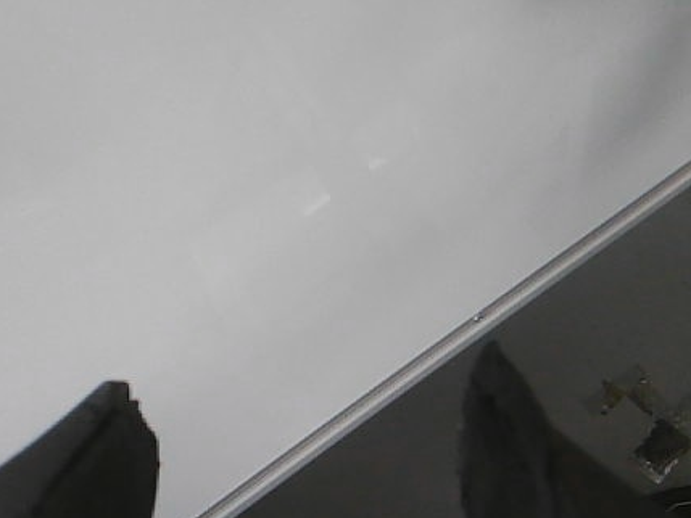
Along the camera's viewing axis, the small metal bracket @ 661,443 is 113.0 cm out.
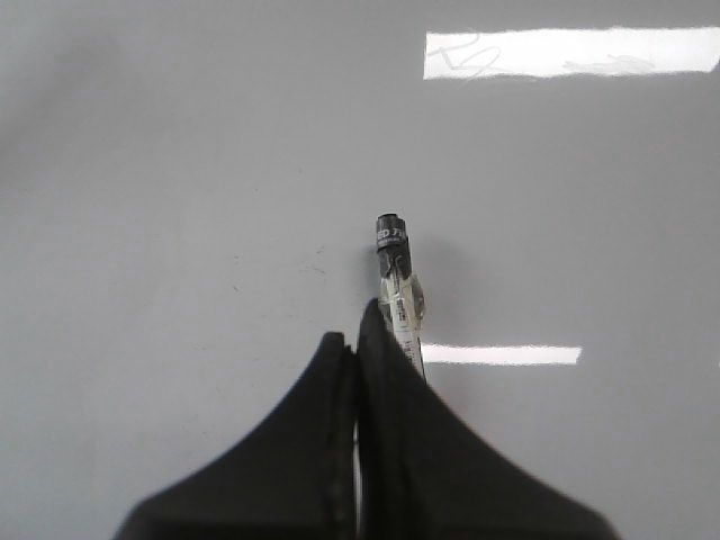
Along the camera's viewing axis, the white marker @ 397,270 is 34.2 cm out.
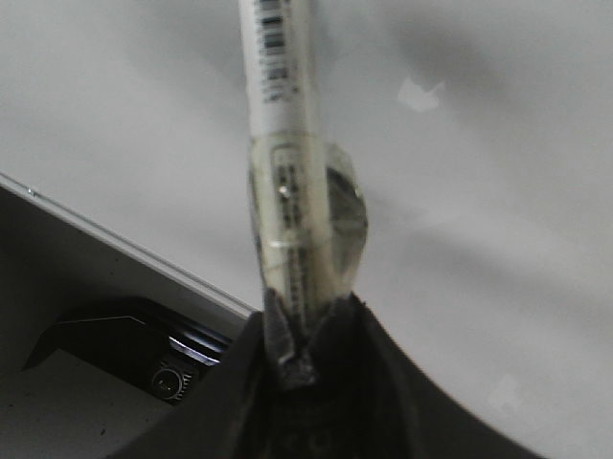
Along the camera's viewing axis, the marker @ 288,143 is 9.6 cm out.
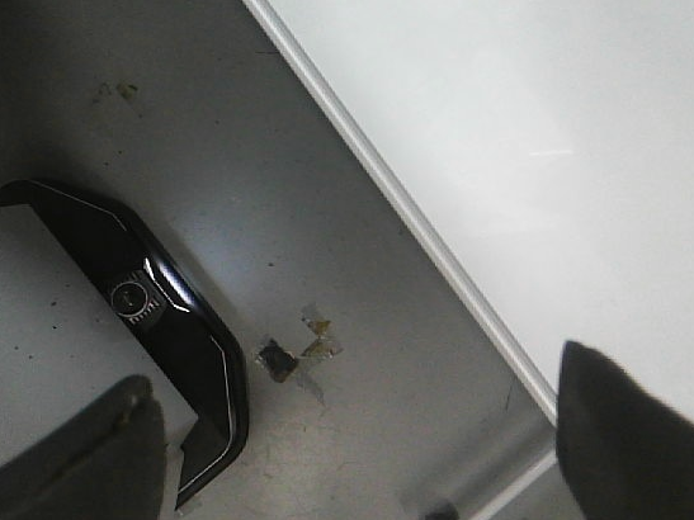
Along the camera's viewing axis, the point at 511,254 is 38.0 cm out.
